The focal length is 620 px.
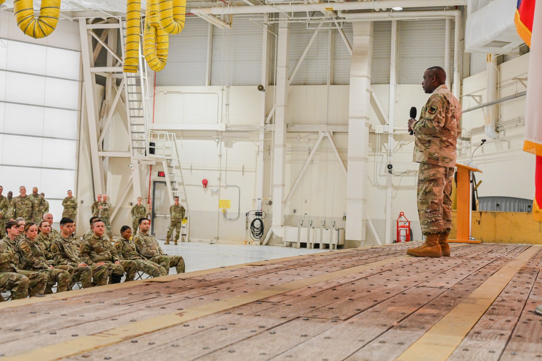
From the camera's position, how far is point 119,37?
23.6m

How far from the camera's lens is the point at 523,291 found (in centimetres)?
399

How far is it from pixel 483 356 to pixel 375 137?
1948 centimetres

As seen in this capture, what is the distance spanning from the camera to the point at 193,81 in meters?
23.4

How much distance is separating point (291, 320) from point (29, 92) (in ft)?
67.9

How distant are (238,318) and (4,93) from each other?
20.4 meters

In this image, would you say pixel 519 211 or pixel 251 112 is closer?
pixel 519 211

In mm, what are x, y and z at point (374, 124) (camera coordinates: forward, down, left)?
(21327, -1924, -3573)

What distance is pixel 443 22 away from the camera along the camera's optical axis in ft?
66.8

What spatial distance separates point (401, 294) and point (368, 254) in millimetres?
3471

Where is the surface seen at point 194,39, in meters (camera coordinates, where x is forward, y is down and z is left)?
(23.29, -5.33, 2.88)

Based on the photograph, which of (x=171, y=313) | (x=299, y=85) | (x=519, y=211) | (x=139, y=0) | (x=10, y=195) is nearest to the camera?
(x=171, y=313)

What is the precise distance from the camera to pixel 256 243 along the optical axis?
72.2 feet

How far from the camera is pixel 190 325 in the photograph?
2.63m

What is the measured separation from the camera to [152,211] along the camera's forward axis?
76.6 feet

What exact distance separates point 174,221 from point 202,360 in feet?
62.3

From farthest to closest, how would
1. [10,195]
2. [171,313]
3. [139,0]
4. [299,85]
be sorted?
[299,85] > [10,195] > [139,0] > [171,313]

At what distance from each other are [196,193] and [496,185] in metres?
10.8

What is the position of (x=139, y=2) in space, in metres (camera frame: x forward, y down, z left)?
(6.05, -1.75, 1.29)

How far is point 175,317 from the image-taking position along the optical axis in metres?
2.79

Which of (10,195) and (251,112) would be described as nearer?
(10,195)

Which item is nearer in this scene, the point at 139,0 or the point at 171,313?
the point at 171,313

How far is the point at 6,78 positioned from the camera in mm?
20907
